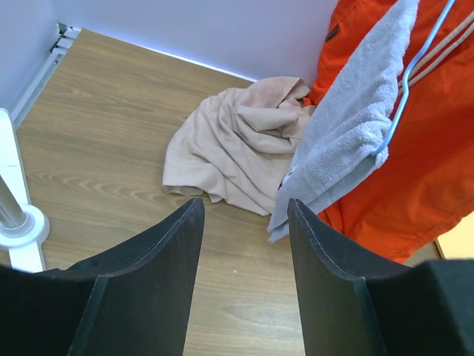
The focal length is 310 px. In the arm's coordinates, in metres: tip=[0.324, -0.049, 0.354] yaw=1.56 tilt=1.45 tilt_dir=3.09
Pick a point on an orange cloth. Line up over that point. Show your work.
Orange cloth: pixel (449, 163)
Going straight down, the gripper lands at: (171, 310)
Error right in the image ≈ 0.255 m
Error up in the image ≈ 0.125 m
Image right, in the arm's axes = (cos(yaw), sin(yaw)) = (cos(1.56), sin(1.56)) = (0.011, 1.000)
Image up, in the arm's axes = (-sin(yaw), cos(yaw)) = (-1.000, 0.011)
Move = error right × image right + error up × image up = 0.255 × (0.011, 1.000) + 0.125 × (-1.000, 0.011) = (-0.122, 0.256) m
Target = tip + move = (0.324, -0.049) + (-0.122, 0.256) = (0.202, 0.207) m
Distance to move = √((-0.122)² + 0.256²) = 0.284 m
Lined up before the move (within 0.02 m)? 0.284 ≥ 0.02, so no
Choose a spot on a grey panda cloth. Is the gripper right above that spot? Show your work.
Grey panda cloth: pixel (349, 123)
Going straight down, the gripper lands at: (171, 310)
Error right in the image ≈ 0.114 m
Error up in the image ≈ 0.125 m
Image right, in the arm's axes = (cos(yaw), sin(yaw)) = (cos(1.56), sin(1.56)) = (0.011, 1.000)
Image up, in the arm's axes = (-sin(yaw), cos(yaw)) = (-1.000, 0.011)
Move = error right × image right + error up × image up = 0.114 × (0.011, 1.000) + 0.125 × (-1.000, 0.011) = (-0.124, 0.115) m
Target = tip + move = (0.324, -0.049) + (-0.124, 0.115) = (0.200, 0.066) m
Distance to move = √((-0.124)² + 0.115²) = 0.169 m
Lined up (within 0.02 m)? 0.169 ≥ 0.02, so no
